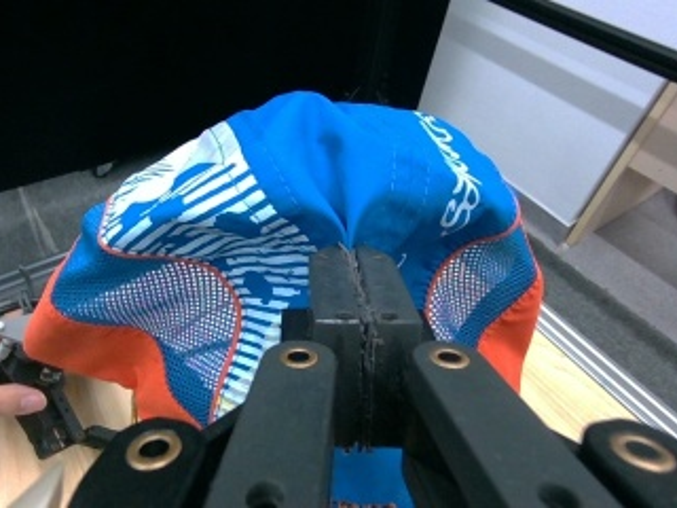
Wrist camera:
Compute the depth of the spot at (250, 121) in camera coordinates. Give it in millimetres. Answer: Close to 136 millimetres.
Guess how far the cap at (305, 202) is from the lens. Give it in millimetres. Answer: Roughly 113 millimetres.
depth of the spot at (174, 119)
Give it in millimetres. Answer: It's about 1350 millimetres away.
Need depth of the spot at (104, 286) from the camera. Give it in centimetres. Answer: About 12.8 centimetres from the camera.
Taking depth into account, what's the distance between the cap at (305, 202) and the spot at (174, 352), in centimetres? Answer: roughly 6.8 centimetres
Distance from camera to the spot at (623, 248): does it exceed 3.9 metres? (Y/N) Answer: N
